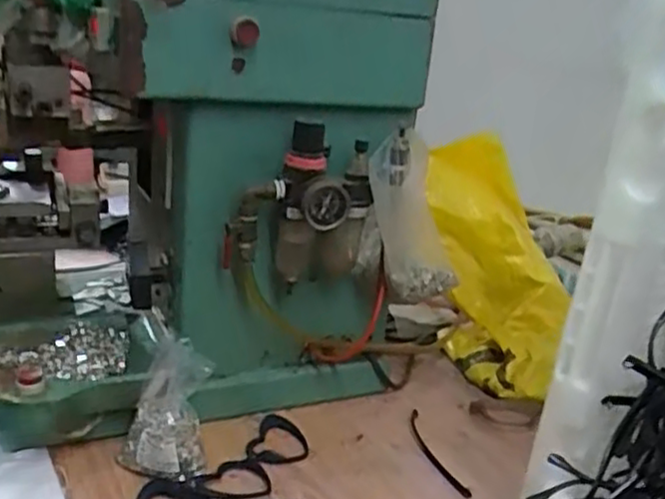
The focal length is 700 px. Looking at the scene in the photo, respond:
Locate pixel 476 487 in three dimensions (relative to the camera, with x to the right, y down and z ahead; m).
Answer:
(0.127, 0.209, 0.617)

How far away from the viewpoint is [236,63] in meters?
0.584

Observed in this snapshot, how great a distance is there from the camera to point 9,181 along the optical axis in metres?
0.763

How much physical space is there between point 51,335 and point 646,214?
54.1cm

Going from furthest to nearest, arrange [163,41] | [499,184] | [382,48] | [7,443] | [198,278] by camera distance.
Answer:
[499,184]
[382,48]
[198,278]
[7,443]
[163,41]

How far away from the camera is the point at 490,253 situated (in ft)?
2.791

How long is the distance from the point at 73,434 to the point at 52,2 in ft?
1.281

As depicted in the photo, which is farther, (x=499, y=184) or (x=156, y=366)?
(x=499, y=184)

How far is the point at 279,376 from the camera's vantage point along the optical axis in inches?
27.74

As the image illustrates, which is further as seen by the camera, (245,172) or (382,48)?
(382,48)

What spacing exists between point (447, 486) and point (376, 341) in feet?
0.572

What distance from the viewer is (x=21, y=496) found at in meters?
0.555

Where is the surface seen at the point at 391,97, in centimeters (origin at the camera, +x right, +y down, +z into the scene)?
(7.2, -18.4, 85.0)

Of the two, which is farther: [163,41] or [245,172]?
[245,172]

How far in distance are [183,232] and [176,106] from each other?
0.119m

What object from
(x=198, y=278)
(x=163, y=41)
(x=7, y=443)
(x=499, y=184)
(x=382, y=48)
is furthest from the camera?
(x=499, y=184)

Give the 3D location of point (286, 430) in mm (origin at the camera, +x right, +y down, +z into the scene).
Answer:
(-45, 175, 678)

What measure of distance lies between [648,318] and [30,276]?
0.628 meters

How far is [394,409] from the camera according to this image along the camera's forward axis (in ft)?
2.436

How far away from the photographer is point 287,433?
67.0 centimetres

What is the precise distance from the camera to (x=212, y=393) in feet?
2.236

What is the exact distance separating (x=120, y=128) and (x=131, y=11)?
0.284 metres

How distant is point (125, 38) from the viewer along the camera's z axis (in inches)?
20.83
